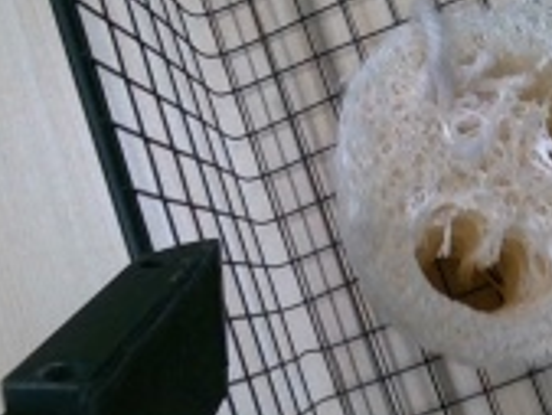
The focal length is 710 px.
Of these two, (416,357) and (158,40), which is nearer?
(416,357)

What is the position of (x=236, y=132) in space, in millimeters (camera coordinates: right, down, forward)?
(-10, -22, 217)

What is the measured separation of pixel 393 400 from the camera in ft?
0.637

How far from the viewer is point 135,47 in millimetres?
230

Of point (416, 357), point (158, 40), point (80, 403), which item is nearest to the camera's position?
point (80, 403)

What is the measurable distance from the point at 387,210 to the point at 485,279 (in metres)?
0.022

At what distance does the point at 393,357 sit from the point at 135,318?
0.131m

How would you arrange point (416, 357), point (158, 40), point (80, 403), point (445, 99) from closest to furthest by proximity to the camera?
point (80, 403)
point (445, 99)
point (416, 357)
point (158, 40)

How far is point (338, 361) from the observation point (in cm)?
20.0

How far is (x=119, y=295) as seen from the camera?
84mm

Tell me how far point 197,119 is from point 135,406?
0.150m

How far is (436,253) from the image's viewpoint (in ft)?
0.387

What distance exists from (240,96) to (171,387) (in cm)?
14.6

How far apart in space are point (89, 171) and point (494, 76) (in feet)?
0.481

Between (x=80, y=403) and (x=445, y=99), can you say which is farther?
(x=445, y=99)

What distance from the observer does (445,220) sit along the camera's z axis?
0.379 feet

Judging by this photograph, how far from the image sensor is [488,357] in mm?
114

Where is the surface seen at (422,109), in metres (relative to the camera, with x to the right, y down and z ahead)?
(0.024, -0.016, 0.113)

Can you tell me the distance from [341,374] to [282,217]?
0.157 feet

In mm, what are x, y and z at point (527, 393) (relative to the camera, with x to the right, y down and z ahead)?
(69, 51, 184)

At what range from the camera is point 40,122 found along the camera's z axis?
0.772 feet

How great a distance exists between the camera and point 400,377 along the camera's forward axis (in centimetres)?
19.5

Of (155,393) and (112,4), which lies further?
(112,4)
